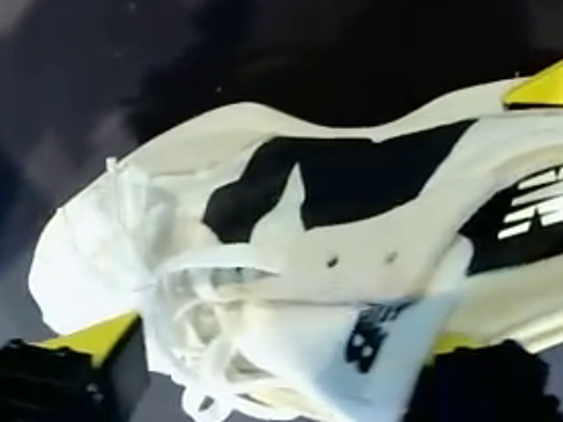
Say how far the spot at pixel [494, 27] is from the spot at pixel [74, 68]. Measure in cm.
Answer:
roughly 20.7 centimeters
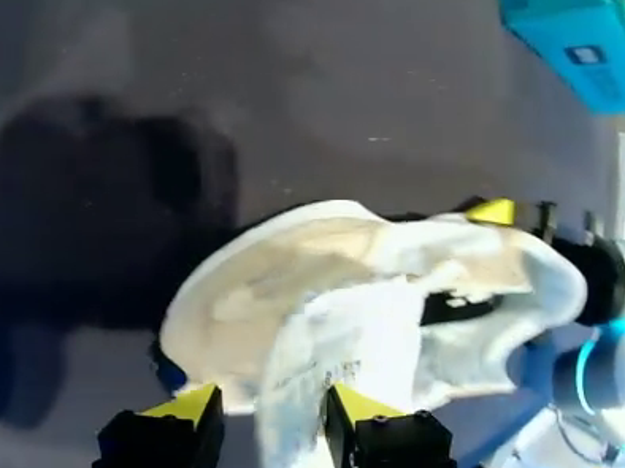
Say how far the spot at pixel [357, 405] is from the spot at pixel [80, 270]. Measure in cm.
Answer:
roughly 15.5 centimeters
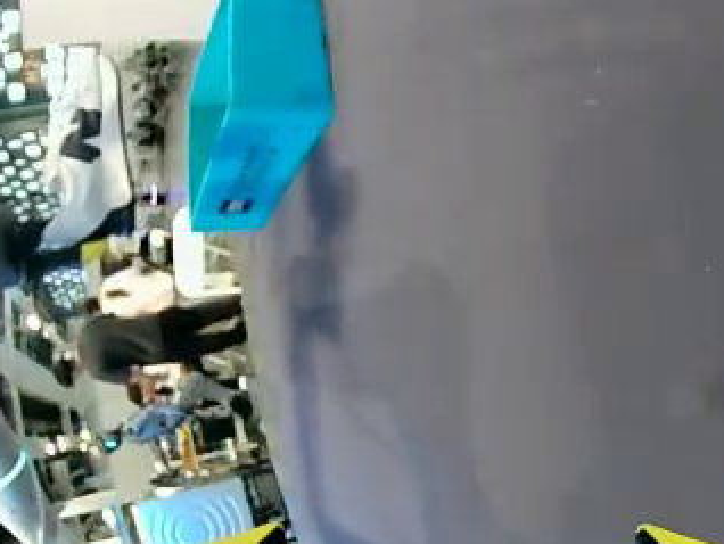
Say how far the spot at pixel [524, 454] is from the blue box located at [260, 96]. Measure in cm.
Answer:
roughly 49.9 centimeters
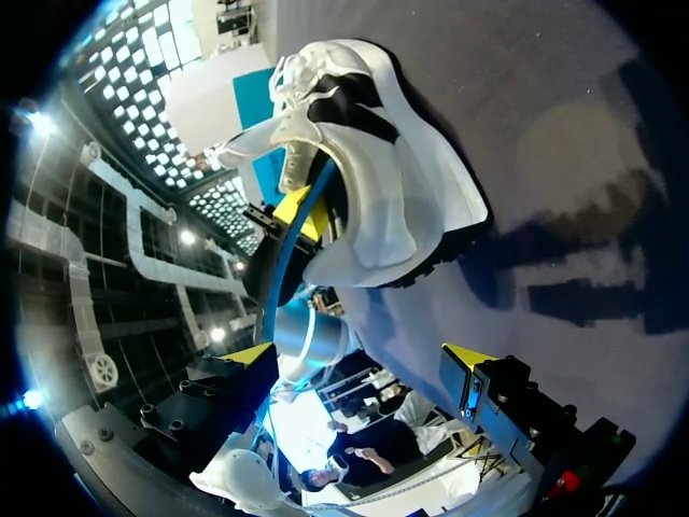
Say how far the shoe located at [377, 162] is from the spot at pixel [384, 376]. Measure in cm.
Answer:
roughly 392.8 centimeters
